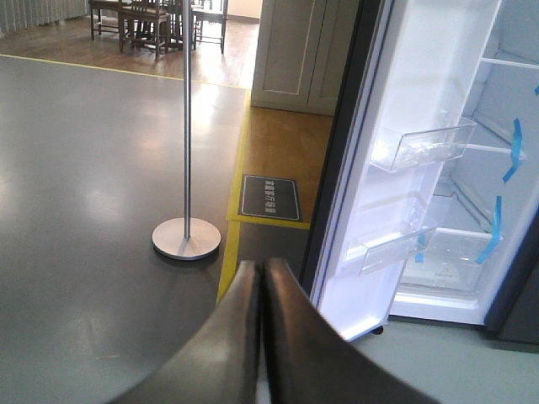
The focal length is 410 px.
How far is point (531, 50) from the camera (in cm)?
127.8
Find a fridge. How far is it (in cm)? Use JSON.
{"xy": [425, 209], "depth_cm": 110.8}
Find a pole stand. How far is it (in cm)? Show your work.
Pixel: (169, 240)
Edge pixels: (152, 239), (220, 239)
Apparent size = 220 - 152 = 68 px
Actual size ≈ 26.5 cm
Depth = focal length · actual size / apparent size = 410 · 26.5 / 68 = 159.8 cm
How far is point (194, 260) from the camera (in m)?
1.604
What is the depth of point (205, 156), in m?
2.525
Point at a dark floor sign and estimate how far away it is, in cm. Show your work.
Pixel: (268, 197)
Edge pixels: (242, 194), (298, 201)
Apparent size = √((298 - 242)² + (201 - 194)²) = 56 px
Actual size ≈ 29.7 cm
Depth = focal length · actual size / apparent size = 410 · 29.7 / 56 = 217.4 cm
